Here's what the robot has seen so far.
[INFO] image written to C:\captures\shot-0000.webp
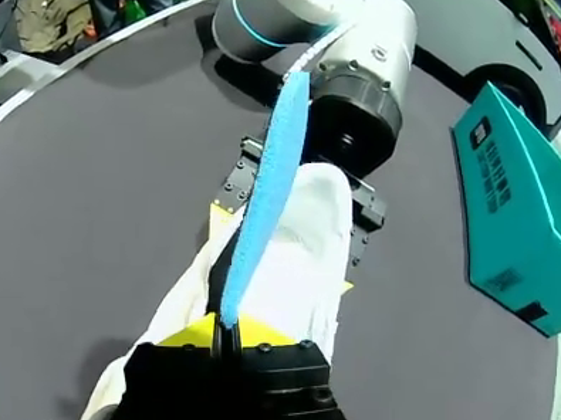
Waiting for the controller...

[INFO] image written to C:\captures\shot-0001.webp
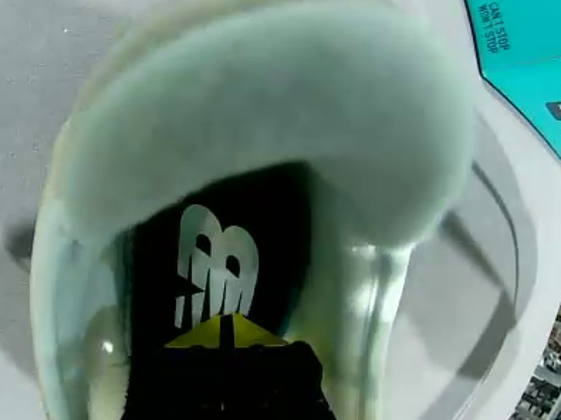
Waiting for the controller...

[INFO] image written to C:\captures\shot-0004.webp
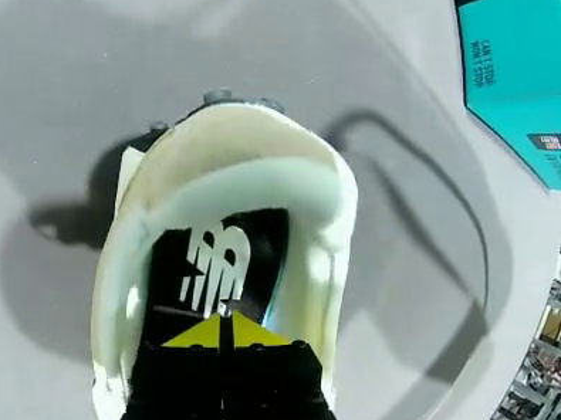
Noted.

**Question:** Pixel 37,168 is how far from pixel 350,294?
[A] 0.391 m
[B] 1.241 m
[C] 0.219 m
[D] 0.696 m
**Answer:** C

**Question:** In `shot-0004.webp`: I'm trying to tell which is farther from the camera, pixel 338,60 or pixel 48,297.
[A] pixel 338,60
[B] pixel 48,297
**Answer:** A

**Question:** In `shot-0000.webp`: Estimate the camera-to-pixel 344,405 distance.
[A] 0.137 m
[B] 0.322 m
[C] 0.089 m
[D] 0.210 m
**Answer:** D

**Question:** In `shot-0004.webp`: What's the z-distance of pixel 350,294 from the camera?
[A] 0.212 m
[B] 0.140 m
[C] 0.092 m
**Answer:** A

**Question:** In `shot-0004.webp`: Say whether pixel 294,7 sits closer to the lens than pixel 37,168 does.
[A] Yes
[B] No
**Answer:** B

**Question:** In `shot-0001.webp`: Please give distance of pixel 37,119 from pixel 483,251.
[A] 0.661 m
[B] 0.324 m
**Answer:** B

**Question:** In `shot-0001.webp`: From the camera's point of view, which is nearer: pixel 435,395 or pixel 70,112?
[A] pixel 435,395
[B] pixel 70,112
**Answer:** B

